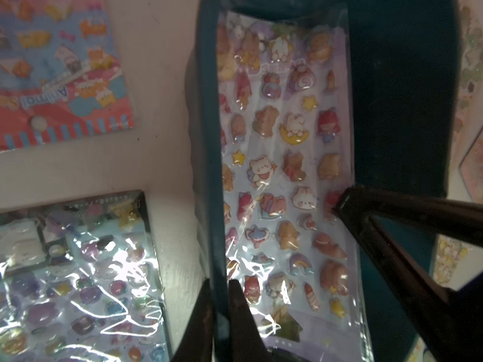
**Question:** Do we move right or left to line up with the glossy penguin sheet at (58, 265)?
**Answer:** Hmm, left.

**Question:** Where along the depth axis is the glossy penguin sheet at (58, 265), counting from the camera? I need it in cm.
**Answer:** 12.0 centimetres, roughly.

